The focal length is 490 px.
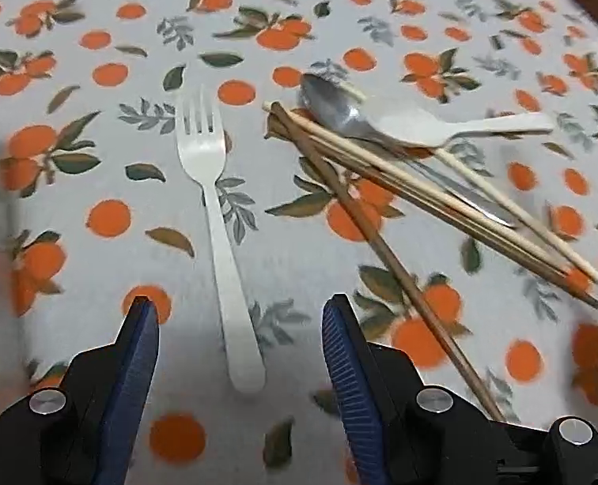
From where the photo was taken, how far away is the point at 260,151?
0.249 metres

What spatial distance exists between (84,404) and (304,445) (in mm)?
120

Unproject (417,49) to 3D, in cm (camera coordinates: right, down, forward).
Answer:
(8.6, -13.3, 31.6)

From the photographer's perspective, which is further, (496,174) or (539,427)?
(496,174)

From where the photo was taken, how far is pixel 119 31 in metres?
0.284

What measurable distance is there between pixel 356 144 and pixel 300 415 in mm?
146

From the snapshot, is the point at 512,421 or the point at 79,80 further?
the point at 79,80

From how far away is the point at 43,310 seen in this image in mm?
188

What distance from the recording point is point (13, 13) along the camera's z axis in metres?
0.283

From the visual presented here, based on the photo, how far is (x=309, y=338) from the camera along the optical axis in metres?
0.203

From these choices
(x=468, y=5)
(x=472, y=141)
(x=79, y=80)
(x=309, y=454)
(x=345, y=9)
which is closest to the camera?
(x=309, y=454)

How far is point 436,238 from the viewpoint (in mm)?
238

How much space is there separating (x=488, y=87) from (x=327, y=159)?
14.4 cm

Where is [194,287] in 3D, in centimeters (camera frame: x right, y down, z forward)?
(-4.4, 2.0, 20.6)

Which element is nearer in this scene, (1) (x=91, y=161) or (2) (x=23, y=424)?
(2) (x=23, y=424)

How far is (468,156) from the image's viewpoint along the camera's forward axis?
0.885 feet

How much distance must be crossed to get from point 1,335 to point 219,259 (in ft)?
0.321

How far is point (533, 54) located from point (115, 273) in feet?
1.141

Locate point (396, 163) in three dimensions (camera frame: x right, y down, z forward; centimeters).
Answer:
(5.3, -4.2, 25.8)

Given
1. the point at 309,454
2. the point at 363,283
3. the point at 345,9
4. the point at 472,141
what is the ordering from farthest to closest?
1. the point at 345,9
2. the point at 472,141
3. the point at 363,283
4. the point at 309,454

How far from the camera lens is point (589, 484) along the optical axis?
2.36 inches

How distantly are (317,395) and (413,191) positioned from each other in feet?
0.383

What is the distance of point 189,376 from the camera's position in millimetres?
186
